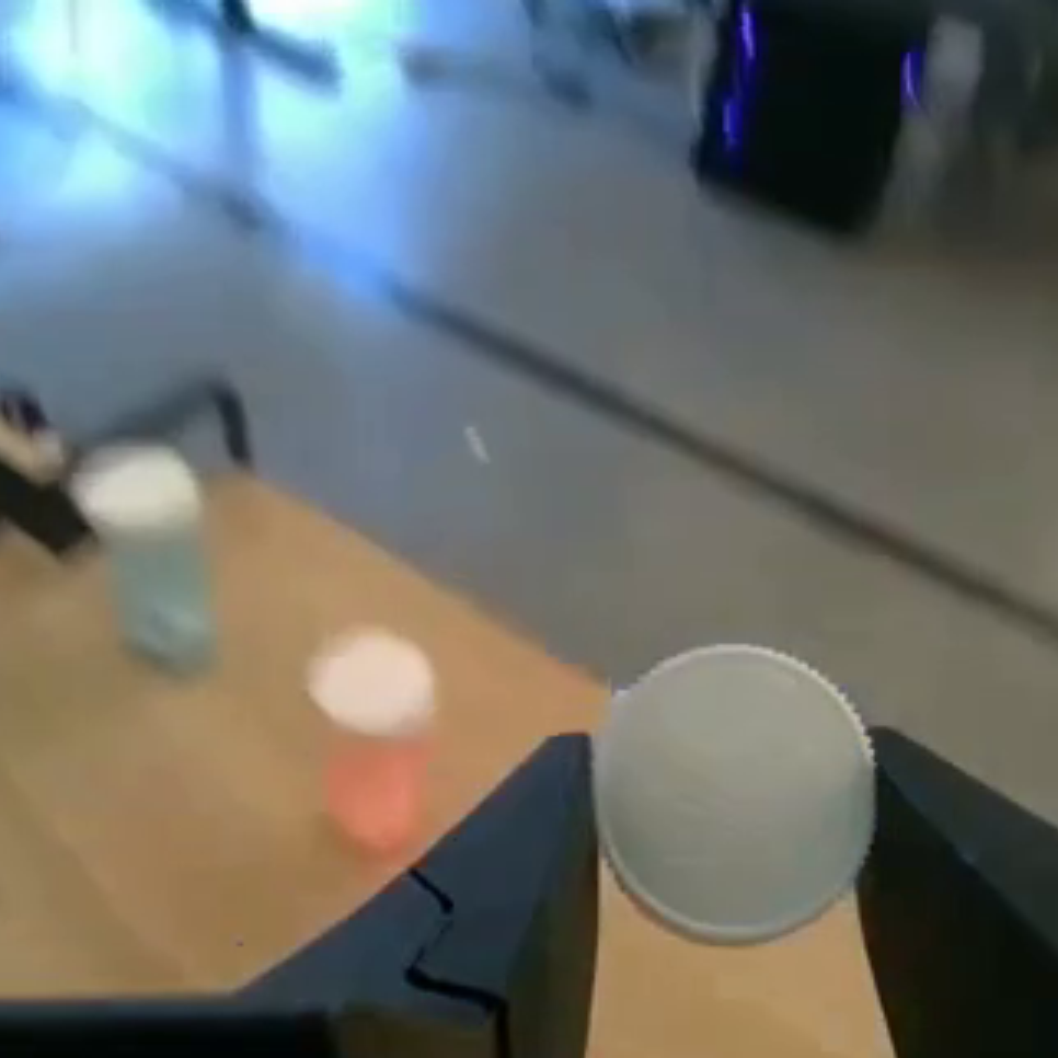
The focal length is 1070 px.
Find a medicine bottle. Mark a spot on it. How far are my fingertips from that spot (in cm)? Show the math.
Where the fingertips would meet: pixel (735, 775), depth ≈ 10.9 cm
Medicine bottle: pixel (734, 790), depth ≈ 9.3 cm
Forward = object depth − fingertip depth = 9.3 − 10.9 = -1.6 cm
Right of the fingertips ≈ -0.2 cm
Down from the fingertips ≈ -0.1 cm
Distance = √(forward² + right² + down²) = √((-1.6)² + (-0.2)² + (-0.1)²) = 1.6 cm
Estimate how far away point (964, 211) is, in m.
2.88
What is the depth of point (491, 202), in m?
2.54
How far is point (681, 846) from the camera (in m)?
0.09
